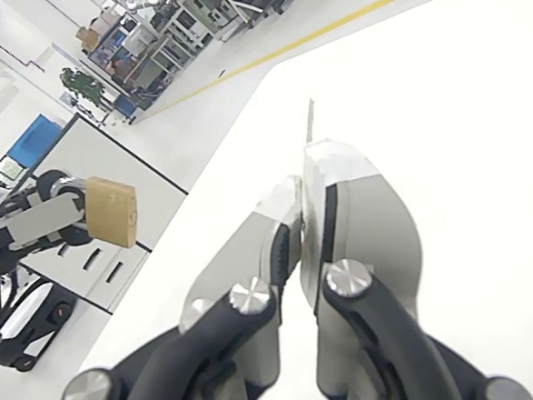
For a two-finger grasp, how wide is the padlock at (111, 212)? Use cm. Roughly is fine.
4 cm.

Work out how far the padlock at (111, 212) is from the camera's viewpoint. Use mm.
287 mm.

